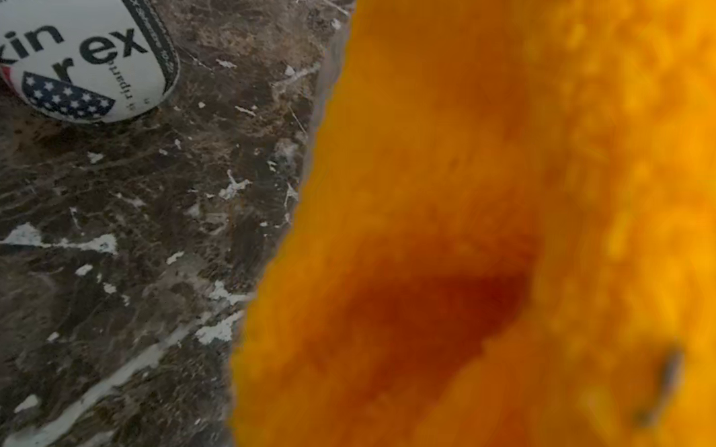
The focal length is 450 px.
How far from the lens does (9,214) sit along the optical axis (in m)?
0.179

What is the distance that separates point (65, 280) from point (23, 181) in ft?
0.124

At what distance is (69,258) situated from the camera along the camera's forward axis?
0.183 m

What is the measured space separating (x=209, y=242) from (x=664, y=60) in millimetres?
196

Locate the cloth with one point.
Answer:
(596, 200)

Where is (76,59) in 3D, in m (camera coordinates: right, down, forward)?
(-0.097, -0.055, 0.175)

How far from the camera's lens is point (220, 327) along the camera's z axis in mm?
199

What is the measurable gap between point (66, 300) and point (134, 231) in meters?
0.031

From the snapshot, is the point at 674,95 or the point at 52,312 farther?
the point at 52,312

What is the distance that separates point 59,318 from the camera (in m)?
0.176

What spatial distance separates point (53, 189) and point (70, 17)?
0.059m

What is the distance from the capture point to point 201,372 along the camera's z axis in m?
0.190

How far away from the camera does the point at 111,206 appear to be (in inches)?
7.70

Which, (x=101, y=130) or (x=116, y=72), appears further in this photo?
(x=101, y=130)

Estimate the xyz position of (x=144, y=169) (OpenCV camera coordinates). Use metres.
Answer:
(-0.087, -0.023, 0.207)

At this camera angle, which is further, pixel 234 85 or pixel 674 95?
pixel 234 85

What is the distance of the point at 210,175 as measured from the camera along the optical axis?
8.68 inches

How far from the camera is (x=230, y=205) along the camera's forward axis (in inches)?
8.64
